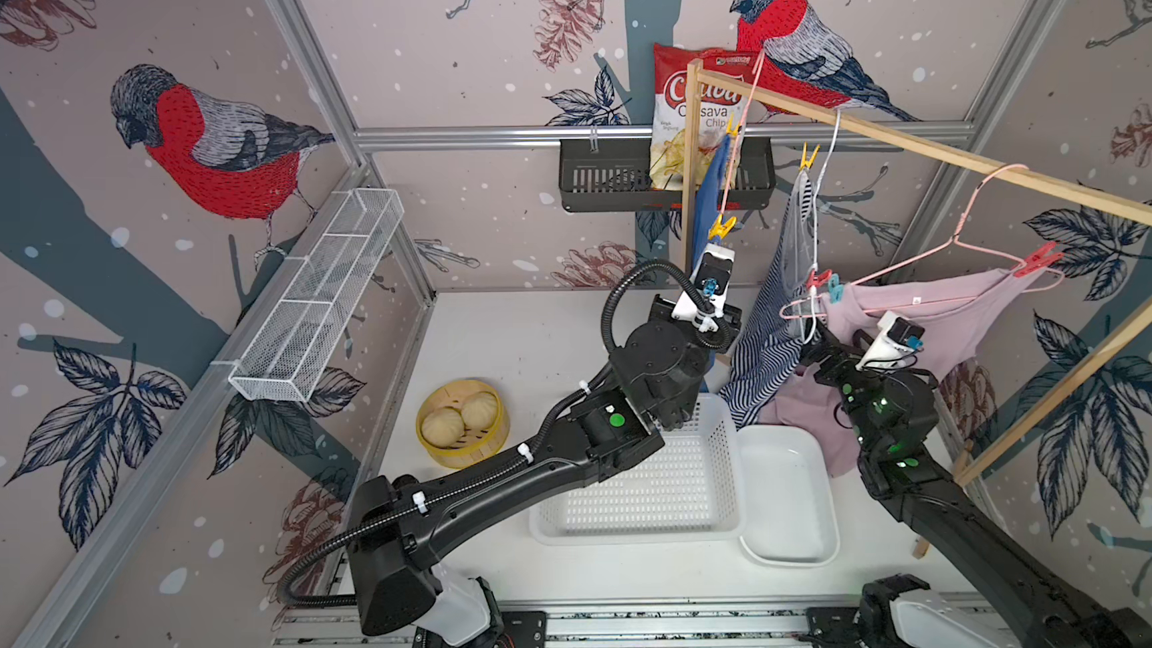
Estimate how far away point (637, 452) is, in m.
0.49
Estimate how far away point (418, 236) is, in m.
1.15
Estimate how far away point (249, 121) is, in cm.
72.7
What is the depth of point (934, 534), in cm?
54.5
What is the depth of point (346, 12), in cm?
78.7
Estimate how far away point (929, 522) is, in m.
0.55
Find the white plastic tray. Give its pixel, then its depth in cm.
(783, 507), 88.2 cm
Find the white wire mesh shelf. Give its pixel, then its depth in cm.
(282, 360), 70.8 cm
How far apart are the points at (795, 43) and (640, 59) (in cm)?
27.4
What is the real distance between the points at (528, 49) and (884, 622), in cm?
106.0
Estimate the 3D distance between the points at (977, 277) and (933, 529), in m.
0.37
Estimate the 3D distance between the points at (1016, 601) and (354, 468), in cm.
105.5
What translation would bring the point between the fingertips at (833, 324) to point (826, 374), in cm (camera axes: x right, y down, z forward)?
-3.9, 7.3, -7.2
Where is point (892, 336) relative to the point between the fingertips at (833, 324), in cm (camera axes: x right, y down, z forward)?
3.3, 1.6, -11.6
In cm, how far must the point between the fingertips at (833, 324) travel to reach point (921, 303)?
12.5
